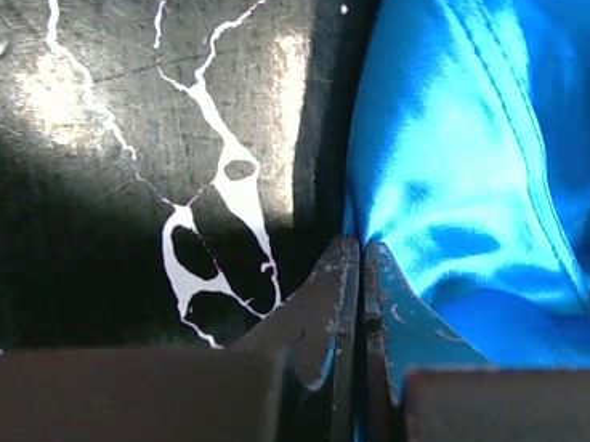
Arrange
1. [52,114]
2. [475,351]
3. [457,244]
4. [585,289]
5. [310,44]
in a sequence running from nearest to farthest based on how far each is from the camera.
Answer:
[475,351]
[52,114]
[310,44]
[457,244]
[585,289]

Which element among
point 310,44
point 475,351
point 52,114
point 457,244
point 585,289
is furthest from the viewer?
point 585,289

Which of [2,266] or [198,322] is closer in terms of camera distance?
[2,266]

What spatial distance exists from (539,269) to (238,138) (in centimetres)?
10.7

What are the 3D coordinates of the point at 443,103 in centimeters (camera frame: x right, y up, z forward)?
(3.4, 2.7, 13.8)

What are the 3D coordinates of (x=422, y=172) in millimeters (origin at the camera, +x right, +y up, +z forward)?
(30, 11, 143)

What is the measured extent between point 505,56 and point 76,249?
101 millimetres

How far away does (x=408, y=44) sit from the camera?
0.13 metres

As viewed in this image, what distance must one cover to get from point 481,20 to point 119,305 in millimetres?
97

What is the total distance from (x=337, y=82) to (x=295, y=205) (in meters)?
0.03

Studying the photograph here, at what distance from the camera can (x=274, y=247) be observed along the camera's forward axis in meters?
0.14

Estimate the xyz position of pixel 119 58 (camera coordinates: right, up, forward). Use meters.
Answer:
(-0.032, 0.030, 0.116)

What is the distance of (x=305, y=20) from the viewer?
13.4 cm

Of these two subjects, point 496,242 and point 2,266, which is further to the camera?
point 496,242

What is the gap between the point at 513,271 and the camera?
0.18m

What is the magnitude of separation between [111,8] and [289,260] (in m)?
0.07

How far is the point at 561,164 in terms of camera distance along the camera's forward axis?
18.8cm

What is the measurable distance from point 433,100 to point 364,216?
1.20 inches

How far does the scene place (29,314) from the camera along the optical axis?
11.9 centimetres

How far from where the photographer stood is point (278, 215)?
0.14m

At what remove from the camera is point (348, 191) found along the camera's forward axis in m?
0.14

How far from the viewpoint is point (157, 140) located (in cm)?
12.4

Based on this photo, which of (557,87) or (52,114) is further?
(557,87)
